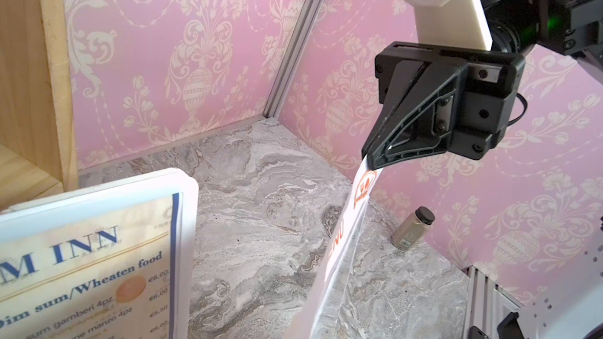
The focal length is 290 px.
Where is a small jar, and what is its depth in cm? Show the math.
Pixel: (412, 229)
Endpoints: (397, 247), (430, 210)
Size in the image = √((430 - 397)² + (247 - 210)²) = 50 px
Physical size ≈ 11.3 cm
Distance from the camera = focal length · physical size / size in the image = 290 · 11.3 / 50 = 65.5 cm
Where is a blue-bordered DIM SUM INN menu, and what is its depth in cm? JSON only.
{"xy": [30, 308], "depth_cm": 14.2}
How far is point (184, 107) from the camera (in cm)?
65.3
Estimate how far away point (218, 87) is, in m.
0.701
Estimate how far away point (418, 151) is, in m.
0.229
